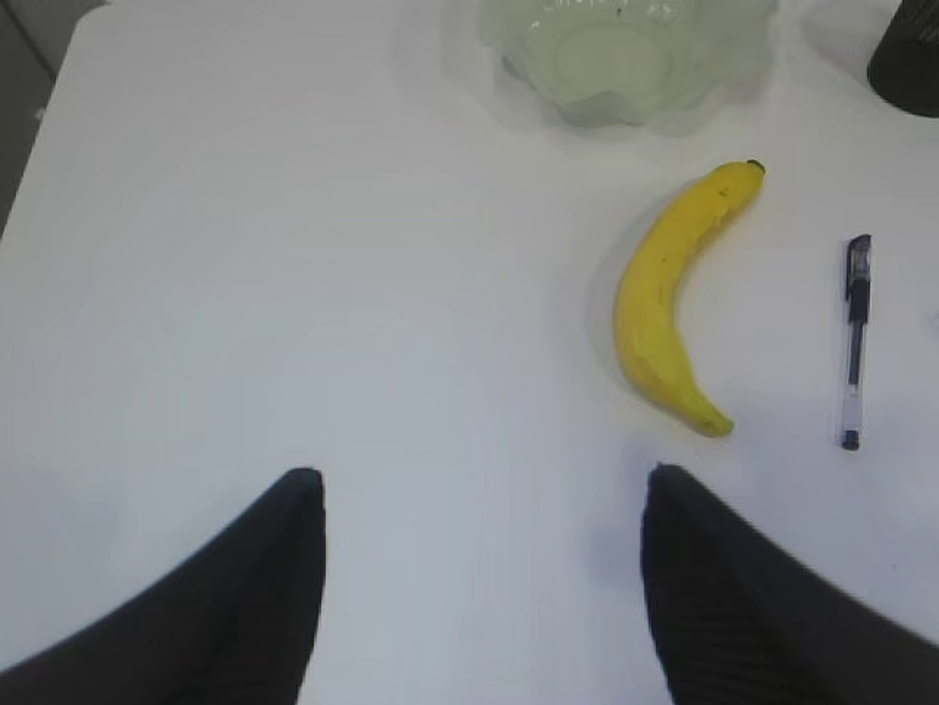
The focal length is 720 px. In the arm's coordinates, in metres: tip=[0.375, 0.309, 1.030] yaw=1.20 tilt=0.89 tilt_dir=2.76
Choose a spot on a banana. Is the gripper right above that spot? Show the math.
Banana: pixel (653, 356)
Spot straight below the gripper: (472, 673)
Gap right in the picture ~ 0.099 m
Gap up in the picture ~ 0.156 m
Picture right, in the arm's axes = (cos(yaw), sin(yaw)) = (cos(1.20), sin(1.20)) = (0.362, 0.932)
Picture up, in the arm's axes = (-sin(yaw), cos(yaw)) = (-0.932, 0.362)
Move = gap right * picture right + gap up * picture up = 0.099 * (0.362, 0.932) + 0.156 * (-0.932, 0.362) = (-0.110, 0.149) m
Goal = tip + move = (0.375, 0.309) + (-0.110, 0.149) = (0.265, 0.458) m
Distance to move = sqrt((-0.110)**2 + 0.149**2) = 0.185 m
Lined up (within 0.02 m)? 0.185 >= 0.02, so no
